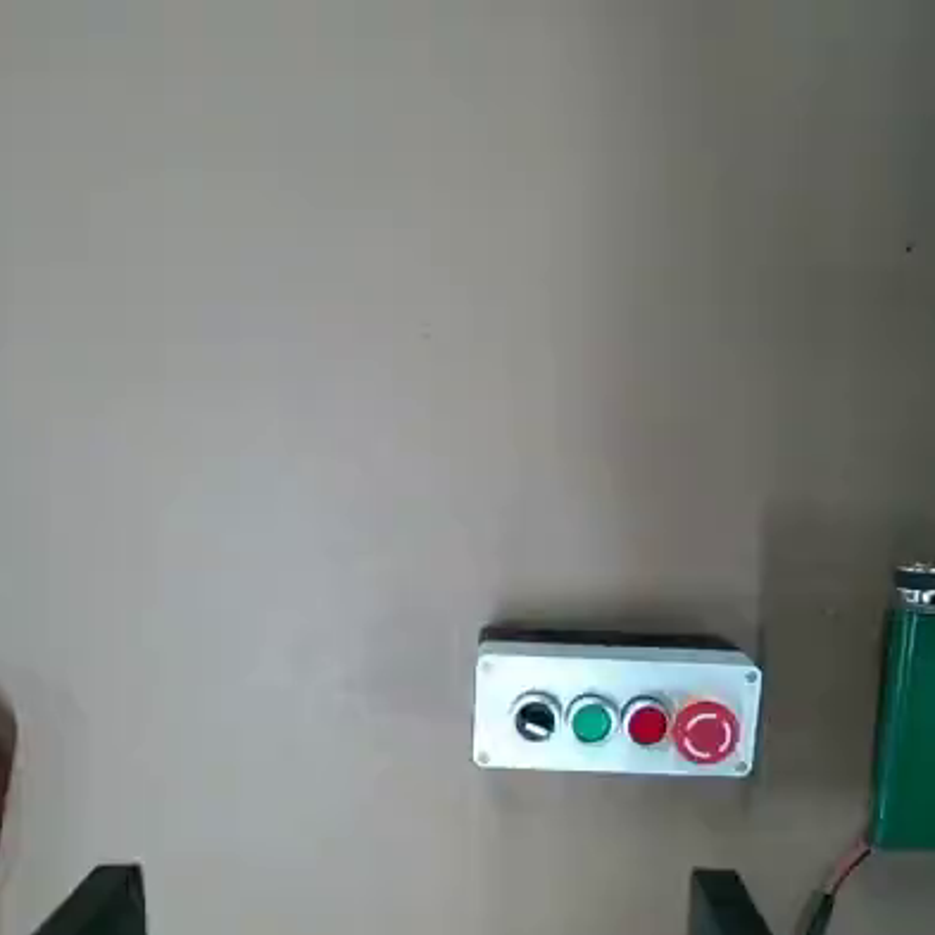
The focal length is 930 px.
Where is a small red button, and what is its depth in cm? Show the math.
Location: (703, 726)
Edges: (674, 731), (738, 731)
Size in pixels = 738 - 674 = 64 px
True size ≈ 3.7 cm
Depth = focal length * true size / size in pixels = 930 * 3.7 / 64 = 53.8 cm
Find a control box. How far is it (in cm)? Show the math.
Location: (572, 703)
Edges: (477, 698), (757, 710)
Size in pixels = sqrt((757 - 477)^2 + (710 - 698)^2) = 280 px
True size ≈ 16.8 cm
Depth = focal length * true size / size in pixels = 930 * 16.8 / 280 = 55.8 cm
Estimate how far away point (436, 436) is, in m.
0.59
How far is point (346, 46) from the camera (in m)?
0.54
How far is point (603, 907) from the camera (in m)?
0.65
